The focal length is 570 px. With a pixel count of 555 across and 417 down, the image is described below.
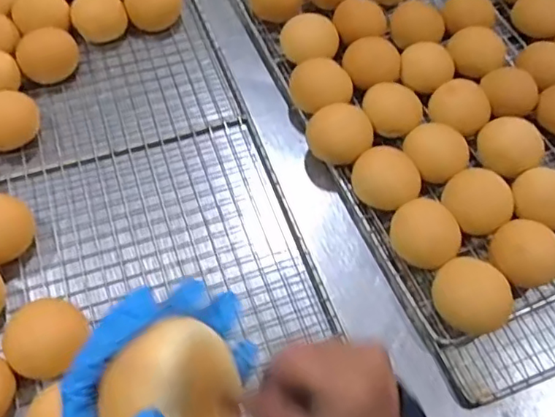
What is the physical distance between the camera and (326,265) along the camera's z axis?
2.078 feet

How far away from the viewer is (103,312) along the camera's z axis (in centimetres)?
60.5

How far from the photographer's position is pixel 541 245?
1.945ft

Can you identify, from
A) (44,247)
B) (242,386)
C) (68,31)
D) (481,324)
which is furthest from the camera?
(68,31)

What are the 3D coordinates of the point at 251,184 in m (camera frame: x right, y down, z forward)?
(-0.031, -0.029, 0.690)

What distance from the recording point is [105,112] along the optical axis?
74.3 centimetres

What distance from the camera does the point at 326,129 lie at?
683 millimetres

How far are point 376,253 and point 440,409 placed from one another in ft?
0.575

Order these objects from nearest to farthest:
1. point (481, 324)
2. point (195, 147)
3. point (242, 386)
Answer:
point (242, 386) < point (481, 324) < point (195, 147)

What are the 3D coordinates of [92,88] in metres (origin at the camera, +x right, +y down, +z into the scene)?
(-0.247, -0.160, 0.767)

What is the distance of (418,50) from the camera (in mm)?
745

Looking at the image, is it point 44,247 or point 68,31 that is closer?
point 44,247

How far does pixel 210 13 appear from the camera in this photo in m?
0.841

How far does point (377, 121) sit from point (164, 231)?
306 mm

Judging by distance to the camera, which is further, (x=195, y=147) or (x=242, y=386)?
(x=195, y=147)

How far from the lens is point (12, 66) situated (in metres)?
0.736

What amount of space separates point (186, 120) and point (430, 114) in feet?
1.046

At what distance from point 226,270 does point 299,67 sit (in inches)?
11.48

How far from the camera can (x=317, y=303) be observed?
610 mm

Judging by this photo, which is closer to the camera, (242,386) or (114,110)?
(242,386)

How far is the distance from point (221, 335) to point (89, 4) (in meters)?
0.669

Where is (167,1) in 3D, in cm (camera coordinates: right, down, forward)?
(-15.6, -29.4, 81.7)

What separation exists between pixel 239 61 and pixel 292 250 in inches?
11.82
